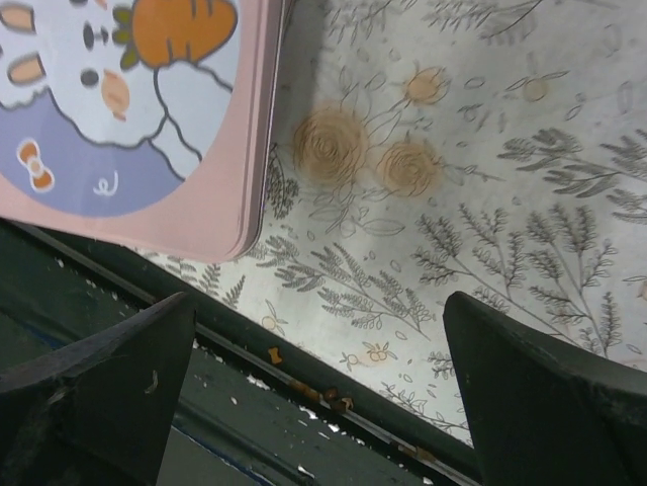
Moving straight along its axis, the tool tip reaches the level of the pink box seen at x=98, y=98 after 3.6 in.
The horizontal offset in the image from the tool tip to the pink box is 3.8 in to the left.
